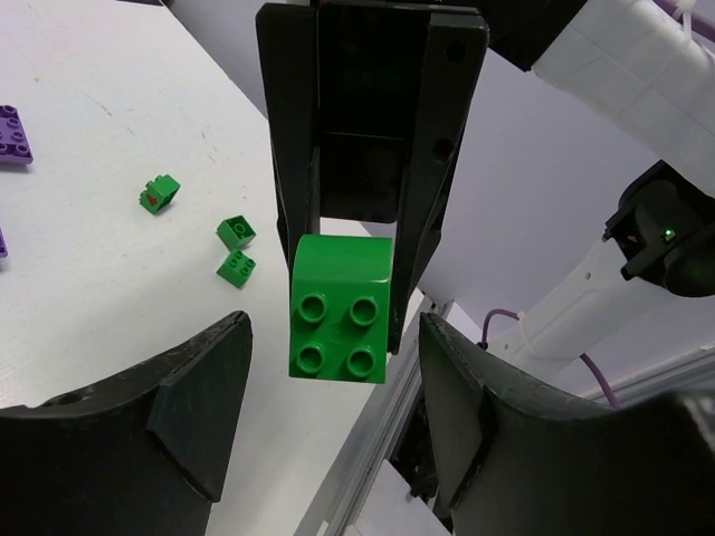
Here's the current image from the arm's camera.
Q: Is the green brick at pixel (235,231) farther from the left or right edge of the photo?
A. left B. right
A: B
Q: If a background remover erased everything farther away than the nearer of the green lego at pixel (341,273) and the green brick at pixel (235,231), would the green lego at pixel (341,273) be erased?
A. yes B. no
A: B
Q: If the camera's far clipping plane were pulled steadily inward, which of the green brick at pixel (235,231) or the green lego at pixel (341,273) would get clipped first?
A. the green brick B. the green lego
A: A
